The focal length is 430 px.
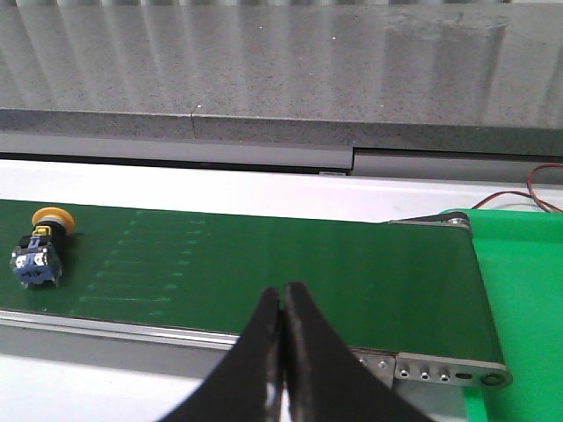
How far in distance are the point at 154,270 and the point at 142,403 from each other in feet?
0.375

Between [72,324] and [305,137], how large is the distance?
36.5cm

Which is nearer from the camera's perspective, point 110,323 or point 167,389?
point 110,323

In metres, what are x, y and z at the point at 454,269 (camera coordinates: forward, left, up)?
(0.390, -0.157, -0.061)

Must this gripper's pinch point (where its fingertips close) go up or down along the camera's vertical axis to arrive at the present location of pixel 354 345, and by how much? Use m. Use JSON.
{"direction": "down", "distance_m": 0.079}

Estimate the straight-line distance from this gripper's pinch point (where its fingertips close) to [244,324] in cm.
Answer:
25.0

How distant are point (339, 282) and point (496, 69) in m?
0.505

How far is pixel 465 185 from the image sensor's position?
61.0 cm

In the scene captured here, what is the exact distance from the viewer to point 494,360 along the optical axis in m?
0.317

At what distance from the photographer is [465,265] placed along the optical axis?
393mm

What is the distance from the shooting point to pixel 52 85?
2.323 ft

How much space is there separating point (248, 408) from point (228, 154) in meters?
0.605

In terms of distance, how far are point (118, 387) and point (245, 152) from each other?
1.193ft

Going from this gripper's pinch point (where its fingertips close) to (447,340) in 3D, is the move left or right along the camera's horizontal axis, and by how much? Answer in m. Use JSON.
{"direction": "right", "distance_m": 0.125}

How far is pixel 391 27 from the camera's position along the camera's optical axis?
2.912 ft

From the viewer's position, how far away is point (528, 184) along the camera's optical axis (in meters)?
0.580

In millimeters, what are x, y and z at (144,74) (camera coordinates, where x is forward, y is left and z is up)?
(735, 226, 214)

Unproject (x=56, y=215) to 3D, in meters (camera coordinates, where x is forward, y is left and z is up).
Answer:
(0.439, 0.223, -0.015)

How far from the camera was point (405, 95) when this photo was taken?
0.629 meters

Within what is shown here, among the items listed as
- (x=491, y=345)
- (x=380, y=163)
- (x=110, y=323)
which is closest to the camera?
(x=491, y=345)

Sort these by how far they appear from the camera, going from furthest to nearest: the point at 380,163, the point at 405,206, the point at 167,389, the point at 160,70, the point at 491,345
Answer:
the point at 160,70 → the point at 380,163 → the point at 405,206 → the point at 167,389 → the point at 491,345

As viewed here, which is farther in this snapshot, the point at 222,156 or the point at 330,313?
the point at 222,156

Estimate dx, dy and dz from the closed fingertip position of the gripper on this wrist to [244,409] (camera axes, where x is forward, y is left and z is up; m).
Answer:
(-0.054, 0.008, 0.002)

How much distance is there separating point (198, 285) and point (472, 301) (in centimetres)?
23.4

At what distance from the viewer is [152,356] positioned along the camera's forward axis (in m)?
0.416

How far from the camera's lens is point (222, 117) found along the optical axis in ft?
1.967

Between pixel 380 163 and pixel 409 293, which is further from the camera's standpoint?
pixel 380 163
